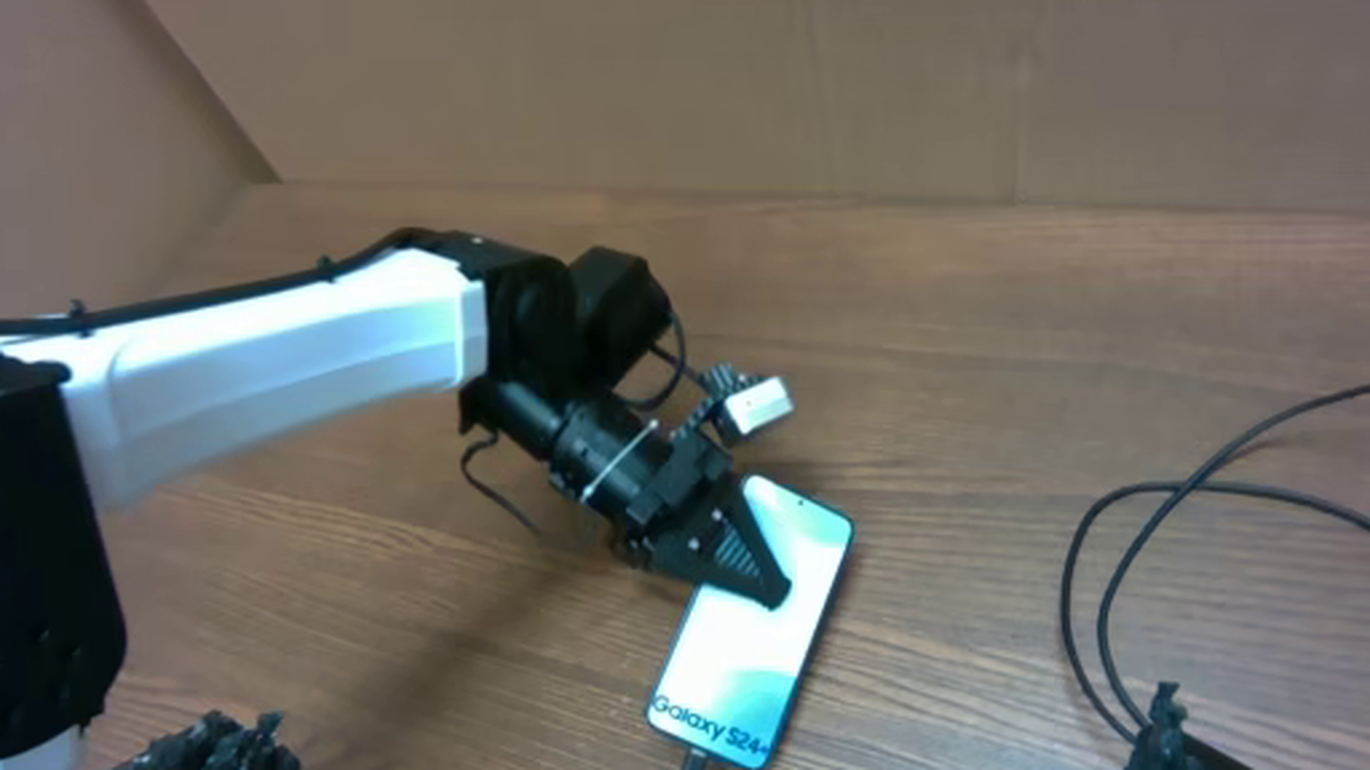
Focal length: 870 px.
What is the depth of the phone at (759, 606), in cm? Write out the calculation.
Actual size ≈ 15.6 cm
Opposite edges: (703, 749), (803, 496)
Size in pixels = sqrt((803 - 703)^2 + (749 - 496)^2) = 272 px
Depth = focal length * actual size / size in pixels = 870 * 15.6 / 272 = 49.9 cm
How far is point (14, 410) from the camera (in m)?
0.25
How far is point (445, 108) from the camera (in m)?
0.83
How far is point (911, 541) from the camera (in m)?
0.55
